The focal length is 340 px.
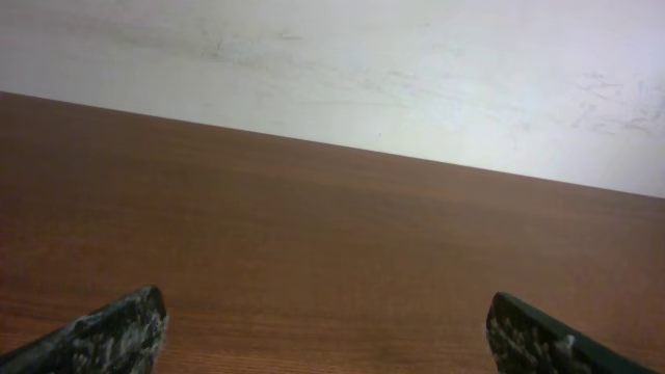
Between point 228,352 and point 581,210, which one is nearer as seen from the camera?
point 228,352

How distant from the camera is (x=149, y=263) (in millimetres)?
312

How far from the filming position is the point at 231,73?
0.56 metres

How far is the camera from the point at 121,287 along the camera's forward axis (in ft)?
0.93

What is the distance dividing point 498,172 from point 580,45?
24.8 centimetres

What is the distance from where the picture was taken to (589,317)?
0.36 metres

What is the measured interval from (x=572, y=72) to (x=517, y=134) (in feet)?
0.43

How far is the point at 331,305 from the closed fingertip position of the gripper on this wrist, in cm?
22.7

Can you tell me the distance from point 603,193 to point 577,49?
298 mm

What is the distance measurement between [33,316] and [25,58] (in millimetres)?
503

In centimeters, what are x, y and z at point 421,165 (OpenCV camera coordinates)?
(16.2, -4.0, 62.1)

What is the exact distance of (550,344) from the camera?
0.07 metres

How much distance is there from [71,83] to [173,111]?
0.549ft

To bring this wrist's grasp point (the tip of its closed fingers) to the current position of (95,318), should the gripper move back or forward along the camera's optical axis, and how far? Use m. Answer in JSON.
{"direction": "back", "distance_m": 0.024}

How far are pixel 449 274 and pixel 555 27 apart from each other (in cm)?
45.1

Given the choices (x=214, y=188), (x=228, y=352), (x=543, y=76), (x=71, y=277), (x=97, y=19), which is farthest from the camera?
(x=543, y=76)

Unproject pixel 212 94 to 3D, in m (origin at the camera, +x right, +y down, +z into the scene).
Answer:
(-0.207, -0.161, 0.577)

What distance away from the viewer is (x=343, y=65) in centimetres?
55.9

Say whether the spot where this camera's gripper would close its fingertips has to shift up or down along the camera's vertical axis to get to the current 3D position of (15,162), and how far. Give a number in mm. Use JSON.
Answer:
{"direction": "up", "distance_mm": 64}

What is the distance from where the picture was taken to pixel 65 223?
33.5cm

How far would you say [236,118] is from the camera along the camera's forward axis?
600mm

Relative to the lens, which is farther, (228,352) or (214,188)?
(214,188)

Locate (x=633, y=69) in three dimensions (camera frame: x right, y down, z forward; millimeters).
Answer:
(515, -203, 573)

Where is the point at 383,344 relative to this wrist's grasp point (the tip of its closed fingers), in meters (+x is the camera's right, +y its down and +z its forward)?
(0.044, 0.099, 0.190)

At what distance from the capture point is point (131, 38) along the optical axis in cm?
53.1

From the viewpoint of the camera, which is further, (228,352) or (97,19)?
(97,19)

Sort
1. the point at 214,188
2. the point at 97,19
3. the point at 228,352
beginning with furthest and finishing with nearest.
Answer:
1. the point at 97,19
2. the point at 214,188
3. the point at 228,352
